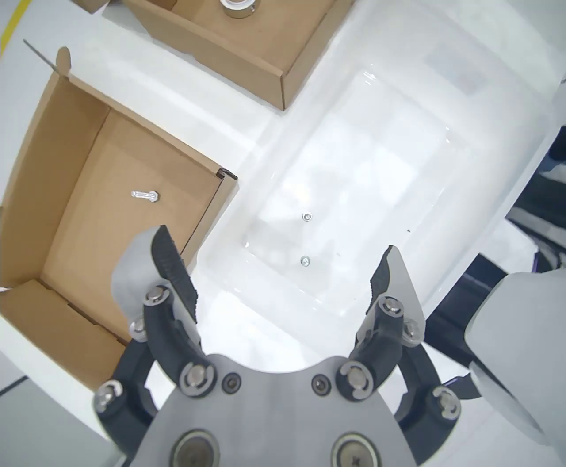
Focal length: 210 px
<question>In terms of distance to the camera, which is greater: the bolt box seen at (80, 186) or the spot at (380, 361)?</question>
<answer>the bolt box seen at (80, 186)</answer>
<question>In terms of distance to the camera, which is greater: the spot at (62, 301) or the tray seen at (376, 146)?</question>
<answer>the spot at (62, 301)</answer>
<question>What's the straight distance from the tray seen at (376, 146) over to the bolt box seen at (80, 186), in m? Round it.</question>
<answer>0.41 meters</answer>
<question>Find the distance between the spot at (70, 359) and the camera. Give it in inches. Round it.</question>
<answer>10 inches</answer>
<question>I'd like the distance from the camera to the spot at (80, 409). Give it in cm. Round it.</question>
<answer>33 centimeters</answer>
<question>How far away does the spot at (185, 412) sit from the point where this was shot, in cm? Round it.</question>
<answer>5 centimeters</answer>
